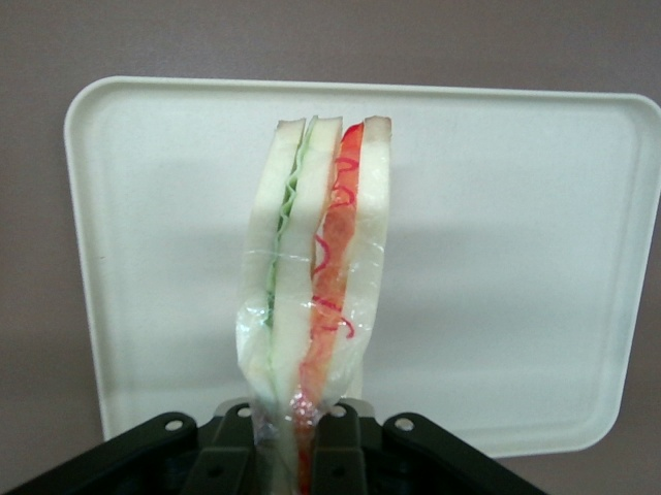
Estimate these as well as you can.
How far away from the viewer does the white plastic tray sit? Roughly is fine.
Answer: 28 cm.
